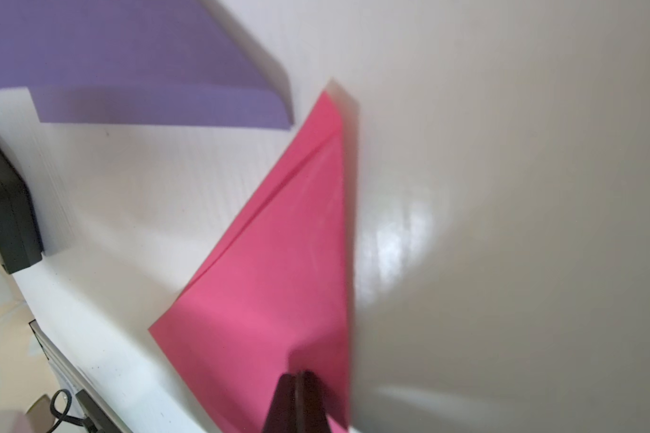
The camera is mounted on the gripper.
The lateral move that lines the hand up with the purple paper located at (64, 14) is 4.5 cm left.
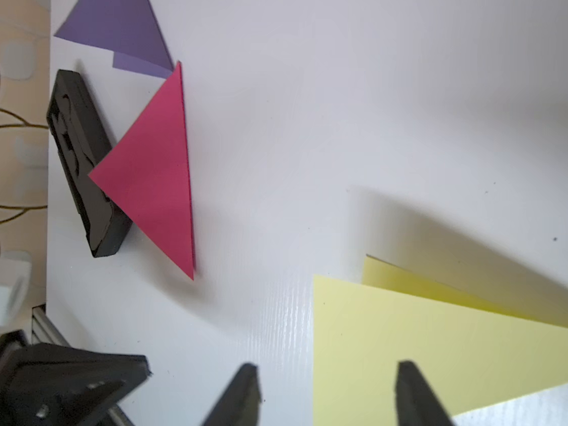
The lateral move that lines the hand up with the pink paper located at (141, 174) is 18.2 cm left.
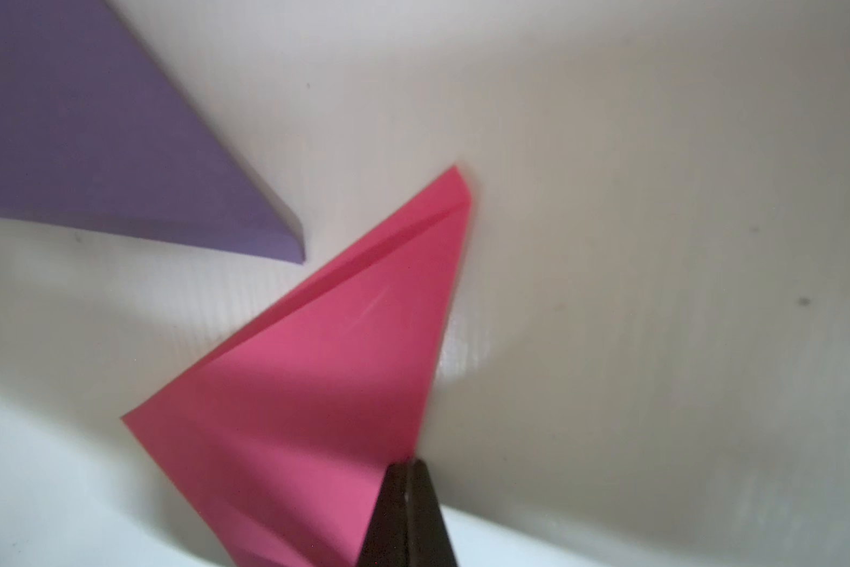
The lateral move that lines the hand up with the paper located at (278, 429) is 3.7 cm left.
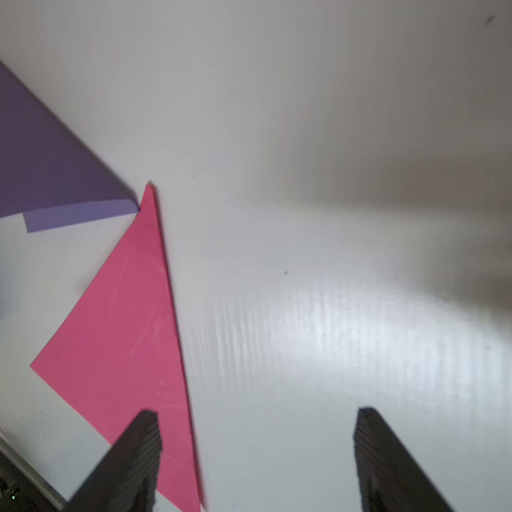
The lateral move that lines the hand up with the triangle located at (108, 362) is 9.9 cm left.
